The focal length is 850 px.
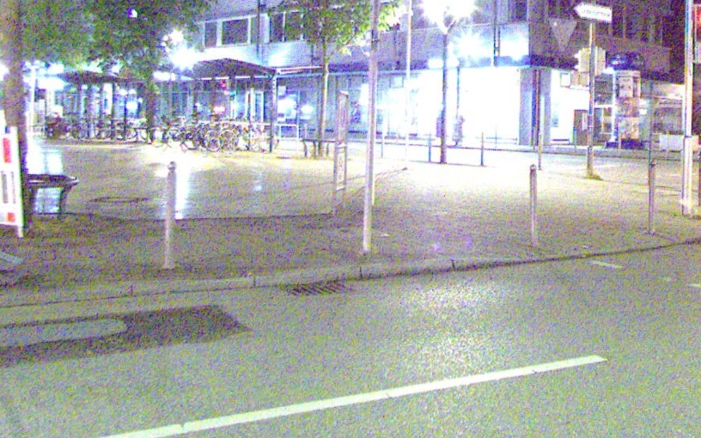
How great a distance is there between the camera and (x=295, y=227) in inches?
389

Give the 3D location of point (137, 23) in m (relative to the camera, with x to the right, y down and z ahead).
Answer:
(-7.37, -6.54, 29.79)

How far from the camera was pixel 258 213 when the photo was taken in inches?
434

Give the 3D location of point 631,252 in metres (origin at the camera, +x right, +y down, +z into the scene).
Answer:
(2.99, 0.35, 8.83)

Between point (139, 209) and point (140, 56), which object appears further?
point (140, 56)

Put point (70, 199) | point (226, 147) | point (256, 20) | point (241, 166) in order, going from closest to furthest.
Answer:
1. point (70, 199)
2. point (241, 166)
3. point (226, 147)
4. point (256, 20)

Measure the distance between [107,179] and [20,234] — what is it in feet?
20.1

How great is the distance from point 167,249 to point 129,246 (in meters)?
0.46

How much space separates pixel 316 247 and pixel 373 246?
60cm

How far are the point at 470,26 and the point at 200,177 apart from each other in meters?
25.9

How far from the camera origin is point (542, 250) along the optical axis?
8984mm

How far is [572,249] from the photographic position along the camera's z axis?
9.05 meters

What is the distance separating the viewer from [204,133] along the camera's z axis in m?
25.7

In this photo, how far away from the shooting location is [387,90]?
1820 inches

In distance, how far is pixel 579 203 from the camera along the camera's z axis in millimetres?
12869

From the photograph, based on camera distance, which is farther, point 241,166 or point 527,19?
point 527,19

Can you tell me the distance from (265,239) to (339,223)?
1616 millimetres

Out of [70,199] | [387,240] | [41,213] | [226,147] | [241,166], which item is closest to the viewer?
[387,240]

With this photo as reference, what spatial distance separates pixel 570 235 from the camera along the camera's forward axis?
392 inches

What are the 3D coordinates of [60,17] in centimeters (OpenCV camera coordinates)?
(-1272, -859, 3824)

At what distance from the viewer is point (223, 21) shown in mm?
55255

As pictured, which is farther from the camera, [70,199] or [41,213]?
[70,199]

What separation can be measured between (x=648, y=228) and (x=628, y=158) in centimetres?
1603
